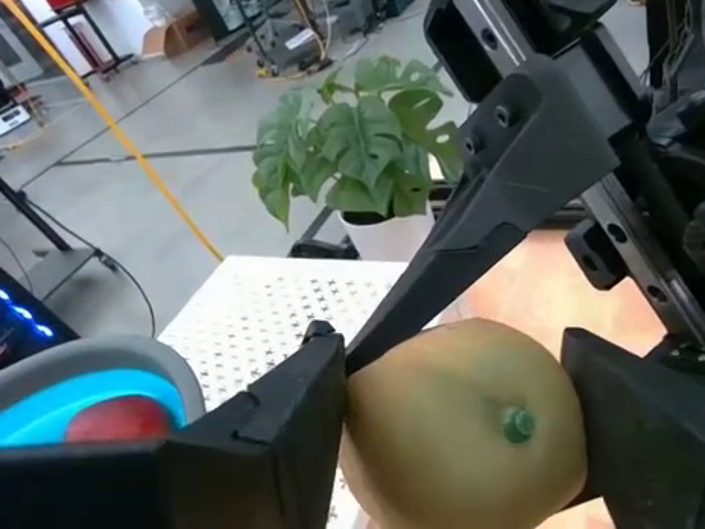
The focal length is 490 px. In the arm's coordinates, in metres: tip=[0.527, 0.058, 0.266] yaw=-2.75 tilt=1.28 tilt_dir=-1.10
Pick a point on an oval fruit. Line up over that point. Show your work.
Oval fruit: pixel (462, 424)
Going straight down, the gripper lands at: (457, 346)
Error right in the image ≈ 0.001 m
Error up in the image ≈ -0.027 m
Image right, in the arm's axes = (cos(yaw), sin(yaw)) = (cos(-2.75), sin(-2.75)) = (-0.924, -0.382)
Image up, in the arm's axes = (-sin(yaw), cos(yaw)) = (0.382, -0.924)
Move = error right × image right + error up × image up = 0.001 × (-0.924, -0.382) + (-0.027) × (0.382, -0.924) = (-0.011, 0.025) m
New position = tip + move = (0.527, 0.058) + (-0.011, 0.025) = (0.516, 0.083) m
Distance to move = √((-0.011)² + 0.025²) = 0.027 m
Lined up before the move (within 0.02 m)? 0.027 ≥ 0.02, so no
